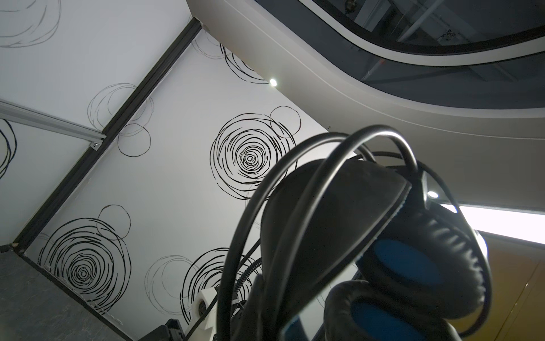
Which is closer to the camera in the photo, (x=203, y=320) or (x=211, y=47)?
(x=203, y=320)

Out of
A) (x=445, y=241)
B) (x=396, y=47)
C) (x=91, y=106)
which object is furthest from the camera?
(x=396, y=47)

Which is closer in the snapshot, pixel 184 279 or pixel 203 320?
pixel 203 320

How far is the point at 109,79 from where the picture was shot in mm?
580

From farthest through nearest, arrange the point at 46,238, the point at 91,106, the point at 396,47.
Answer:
the point at 396,47 > the point at 46,238 > the point at 91,106

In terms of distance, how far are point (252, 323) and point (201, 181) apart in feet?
2.236

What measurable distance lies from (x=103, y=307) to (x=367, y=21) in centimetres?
262.7

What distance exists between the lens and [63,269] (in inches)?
26.00

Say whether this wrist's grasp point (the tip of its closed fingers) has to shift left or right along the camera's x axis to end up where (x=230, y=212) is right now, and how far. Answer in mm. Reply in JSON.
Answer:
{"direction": "left", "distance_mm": 148}

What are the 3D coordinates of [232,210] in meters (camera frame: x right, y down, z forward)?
(-0.141, 0.127, 0.698)

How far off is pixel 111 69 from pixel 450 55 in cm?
179.9

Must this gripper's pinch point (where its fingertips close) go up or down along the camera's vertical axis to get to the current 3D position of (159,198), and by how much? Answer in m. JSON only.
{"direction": "down", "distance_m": 0.033}

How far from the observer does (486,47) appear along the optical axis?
108.2 cm

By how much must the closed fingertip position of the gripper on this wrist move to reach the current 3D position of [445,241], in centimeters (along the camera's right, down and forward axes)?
(13.0, -0.4, 4.6)

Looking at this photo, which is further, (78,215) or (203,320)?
(78,215)

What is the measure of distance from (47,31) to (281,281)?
67.1cm

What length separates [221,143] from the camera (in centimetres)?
71.1

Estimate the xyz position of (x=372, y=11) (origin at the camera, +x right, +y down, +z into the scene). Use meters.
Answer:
(0.928, -1.385, 1.732)

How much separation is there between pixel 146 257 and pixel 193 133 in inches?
17.55

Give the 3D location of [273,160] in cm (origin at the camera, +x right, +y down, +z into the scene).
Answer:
(1.2, -4.7, 71.5)

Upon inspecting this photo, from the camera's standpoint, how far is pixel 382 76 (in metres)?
2.000

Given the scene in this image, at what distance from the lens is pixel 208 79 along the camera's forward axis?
0.723 meters

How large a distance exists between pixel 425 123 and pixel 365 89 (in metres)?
0.632

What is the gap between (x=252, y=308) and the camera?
2.84 inches

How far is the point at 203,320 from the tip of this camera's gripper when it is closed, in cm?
20.4

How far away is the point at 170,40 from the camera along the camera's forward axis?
2.232 feet

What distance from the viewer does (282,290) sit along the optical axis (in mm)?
68
